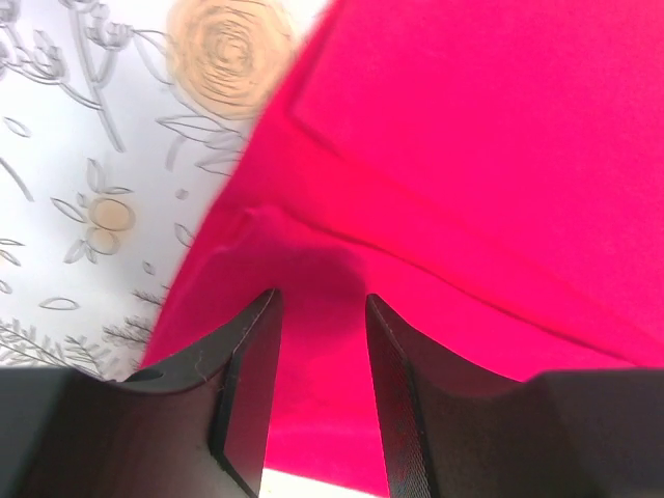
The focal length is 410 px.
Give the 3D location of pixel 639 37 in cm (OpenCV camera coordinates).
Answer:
(11.0, -7.5, 14.1)

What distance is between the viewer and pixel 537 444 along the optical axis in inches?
1.38

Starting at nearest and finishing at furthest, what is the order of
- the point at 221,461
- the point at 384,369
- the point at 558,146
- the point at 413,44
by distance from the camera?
the point at 221,461, the point at 384,369, the point at 413,44, the point at 558,146

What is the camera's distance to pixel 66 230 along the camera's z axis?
13.3 centimetres

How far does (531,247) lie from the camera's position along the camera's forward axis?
0.543 ft

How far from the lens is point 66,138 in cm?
12.3

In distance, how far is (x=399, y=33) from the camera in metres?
0.13

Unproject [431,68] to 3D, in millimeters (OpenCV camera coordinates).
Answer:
(35, -60, 132)

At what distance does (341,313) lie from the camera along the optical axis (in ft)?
0.53

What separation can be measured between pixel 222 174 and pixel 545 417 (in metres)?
0.12

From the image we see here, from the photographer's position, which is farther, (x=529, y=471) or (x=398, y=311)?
(x=398, y=311)

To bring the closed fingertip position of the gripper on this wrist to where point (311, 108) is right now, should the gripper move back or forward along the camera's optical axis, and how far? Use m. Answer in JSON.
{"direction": "back", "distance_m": 0.019}

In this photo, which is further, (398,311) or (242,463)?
(398,311)

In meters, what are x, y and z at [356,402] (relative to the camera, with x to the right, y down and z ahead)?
(0.014, 0.066, 0.179)

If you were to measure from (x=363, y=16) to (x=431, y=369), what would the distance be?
4.15 inches

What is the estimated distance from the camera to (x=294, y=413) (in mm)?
176

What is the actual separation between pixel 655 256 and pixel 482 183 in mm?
95

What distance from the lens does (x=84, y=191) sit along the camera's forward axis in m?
0.13

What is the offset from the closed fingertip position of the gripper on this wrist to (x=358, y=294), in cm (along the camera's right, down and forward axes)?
(1.5, -0.2, 1.0)

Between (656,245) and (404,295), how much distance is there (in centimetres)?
11.5

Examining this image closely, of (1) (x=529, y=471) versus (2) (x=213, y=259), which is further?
(2) (x=213, y=259)

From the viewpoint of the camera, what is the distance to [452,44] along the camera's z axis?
130mm

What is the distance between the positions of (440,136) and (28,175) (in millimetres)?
134

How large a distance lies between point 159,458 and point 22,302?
0.12 metres

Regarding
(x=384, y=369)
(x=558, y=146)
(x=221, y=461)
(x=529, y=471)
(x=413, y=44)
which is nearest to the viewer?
(x=529, y=471)

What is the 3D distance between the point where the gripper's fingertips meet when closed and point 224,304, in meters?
0.04

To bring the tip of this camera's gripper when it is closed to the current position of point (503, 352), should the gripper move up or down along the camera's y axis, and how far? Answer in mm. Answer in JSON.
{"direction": "down", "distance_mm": 27}
